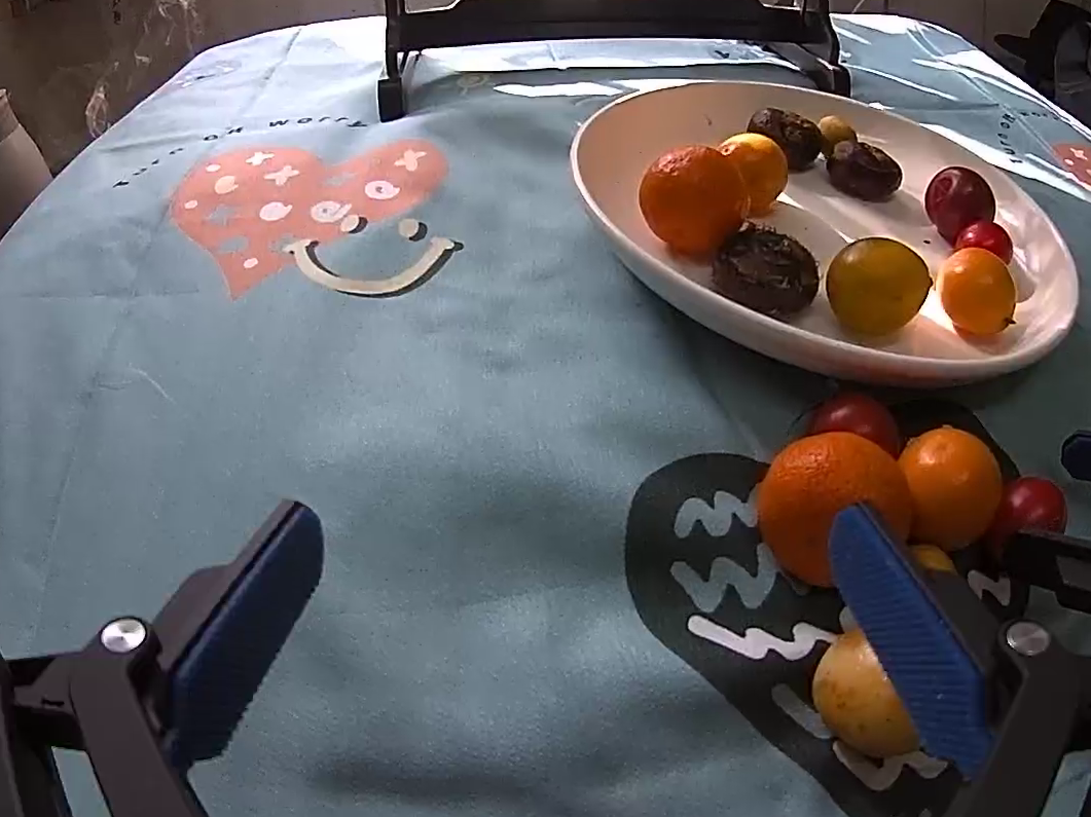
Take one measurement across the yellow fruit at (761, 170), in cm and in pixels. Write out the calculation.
Physical size ~ 3.6 cm
Edges: (744, 132), (775, 201)
Size in the image = sqrt((775 - 744)**2 + (201 - 132)**2) = 76 px
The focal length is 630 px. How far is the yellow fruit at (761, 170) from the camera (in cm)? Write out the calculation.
Depth = focal length * physical size / size in the image = 630 * 3.6 / 76 = 29.8 cm
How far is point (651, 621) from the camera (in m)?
0.159
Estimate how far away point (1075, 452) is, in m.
0.166
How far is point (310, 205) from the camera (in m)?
0.300
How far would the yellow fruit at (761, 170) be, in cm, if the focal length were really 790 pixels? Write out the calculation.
Depth = focal length * physical size / size in the image = 790 * 3.6 / 76 = 37.4 cm
